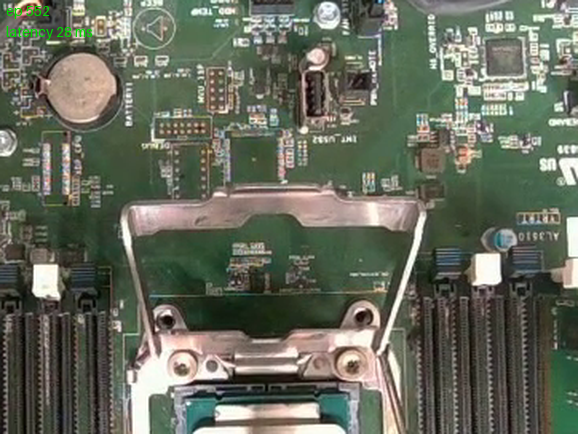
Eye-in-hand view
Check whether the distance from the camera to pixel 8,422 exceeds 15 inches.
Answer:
no
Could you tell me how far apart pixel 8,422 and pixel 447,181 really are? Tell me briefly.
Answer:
Approximately 5.6 inches.
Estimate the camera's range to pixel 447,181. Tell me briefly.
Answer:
7.4 inches from the camera.
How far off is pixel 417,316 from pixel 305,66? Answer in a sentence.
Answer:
The distance is about 3.0 inches.
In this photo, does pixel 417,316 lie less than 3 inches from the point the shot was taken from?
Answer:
no
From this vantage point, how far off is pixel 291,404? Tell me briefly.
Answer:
Around 6.8 inches.
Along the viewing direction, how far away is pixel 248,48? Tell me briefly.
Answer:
Depth: 7.3 inches.
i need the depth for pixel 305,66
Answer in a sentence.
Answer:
That's 7.1 inches.
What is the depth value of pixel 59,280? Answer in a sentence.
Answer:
It's 6.4 inches away.
